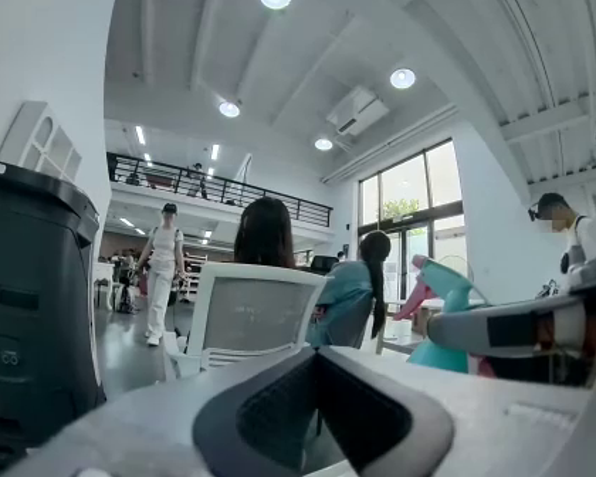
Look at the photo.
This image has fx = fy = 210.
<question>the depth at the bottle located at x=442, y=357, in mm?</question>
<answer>Looks like 137mm.</answer>
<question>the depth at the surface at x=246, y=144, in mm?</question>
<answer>Looks like 5652mm.</answer>
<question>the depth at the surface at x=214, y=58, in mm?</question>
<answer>Looks like 3938mm.</answer>
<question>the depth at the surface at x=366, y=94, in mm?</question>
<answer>Looks like 4022mm.</answer>
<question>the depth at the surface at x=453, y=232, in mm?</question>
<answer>Looks like 3845mm.</answer>
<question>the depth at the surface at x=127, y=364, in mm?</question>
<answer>Looks like 1402mm.</answer>
